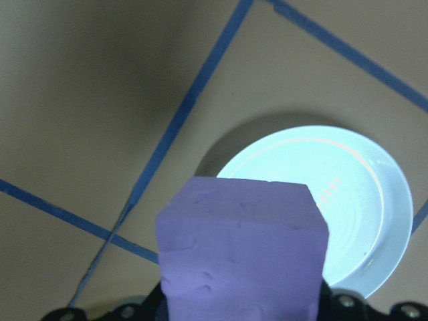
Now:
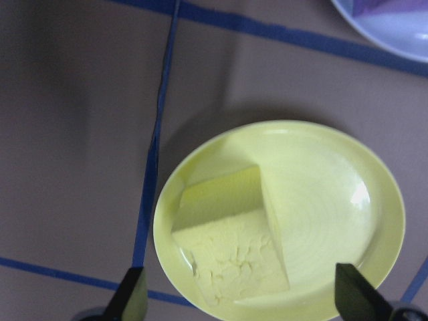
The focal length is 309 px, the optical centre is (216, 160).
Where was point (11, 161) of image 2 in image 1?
out of view
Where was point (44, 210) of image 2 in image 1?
out of view
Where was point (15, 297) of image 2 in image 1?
out of view
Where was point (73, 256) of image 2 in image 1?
out of view
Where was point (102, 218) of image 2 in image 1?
out of view
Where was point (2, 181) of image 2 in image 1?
out of view
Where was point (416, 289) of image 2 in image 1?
out of view
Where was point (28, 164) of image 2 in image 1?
out of view
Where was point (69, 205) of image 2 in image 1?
out of view
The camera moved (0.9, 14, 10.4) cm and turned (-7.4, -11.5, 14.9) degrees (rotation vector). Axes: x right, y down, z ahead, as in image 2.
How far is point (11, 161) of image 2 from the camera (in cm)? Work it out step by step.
In image 1: out of view, so can't triangulate
Depth by eye ≈ 24.4 cm
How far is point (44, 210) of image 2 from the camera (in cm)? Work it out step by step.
In image 1: out of view, so can't triangulate
Depth by eye ≈ 26.0 cm
